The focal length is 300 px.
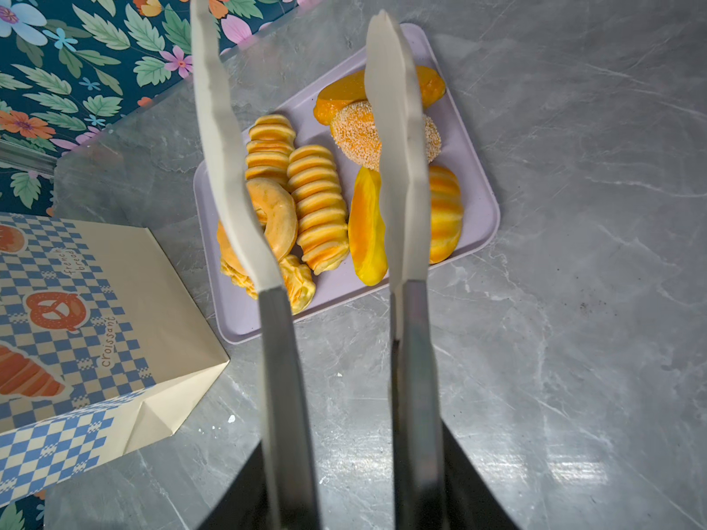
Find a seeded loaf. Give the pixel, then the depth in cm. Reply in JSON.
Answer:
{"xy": [355, 135], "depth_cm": 27.9}

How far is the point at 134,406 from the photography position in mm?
344

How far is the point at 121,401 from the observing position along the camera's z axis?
0.324 metres

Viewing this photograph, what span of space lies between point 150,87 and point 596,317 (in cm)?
75.0

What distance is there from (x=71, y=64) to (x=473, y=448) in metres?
0.783

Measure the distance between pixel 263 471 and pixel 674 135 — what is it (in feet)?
1.223

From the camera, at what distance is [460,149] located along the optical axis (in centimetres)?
31.5

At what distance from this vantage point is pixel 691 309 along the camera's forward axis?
234 millimetres

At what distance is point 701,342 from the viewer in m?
0.231

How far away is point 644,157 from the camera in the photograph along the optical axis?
0.253 meters

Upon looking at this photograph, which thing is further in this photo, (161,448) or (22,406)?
(161,448)

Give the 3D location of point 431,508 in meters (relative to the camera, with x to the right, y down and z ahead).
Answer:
(0.016, 0.047, 0.063)

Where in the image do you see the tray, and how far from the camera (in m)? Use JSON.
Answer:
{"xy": [334, 286], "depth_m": 0.362}

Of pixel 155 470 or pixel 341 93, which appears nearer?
pixel 341 93

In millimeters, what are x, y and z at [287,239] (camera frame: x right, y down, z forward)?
(-70, -27, 324)

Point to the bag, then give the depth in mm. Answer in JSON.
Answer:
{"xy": [49, 321], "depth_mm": 307}

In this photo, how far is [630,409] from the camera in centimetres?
24.5

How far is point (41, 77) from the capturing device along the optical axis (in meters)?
0.505

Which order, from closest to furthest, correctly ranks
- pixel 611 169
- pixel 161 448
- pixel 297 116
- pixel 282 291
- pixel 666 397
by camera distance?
pixel 282 291 < pixel 666 397 < pixel 611 169 < pixel 297 116 < pixel 161 448

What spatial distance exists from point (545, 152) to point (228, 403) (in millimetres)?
474

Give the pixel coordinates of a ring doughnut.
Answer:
[279,220]
